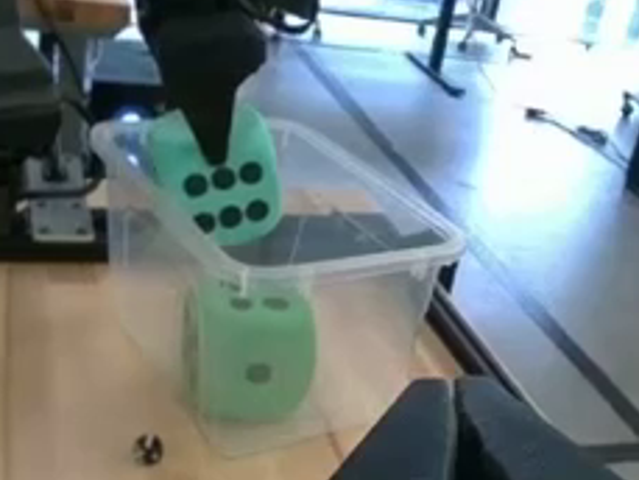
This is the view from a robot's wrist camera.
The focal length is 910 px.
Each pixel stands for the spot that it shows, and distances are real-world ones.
Point (623,110) from point (548,168), distance?
0.87 m

How far away from the viewer does point (629,188) sit?
3.74 m

From the camera's point of view, is point (623,110) more than 9.1 m away? Answer yes or no.
No

Report the depth value at point (472,20).
5.04 m

Depth of point (548,168) from the viewer?
3.80 m

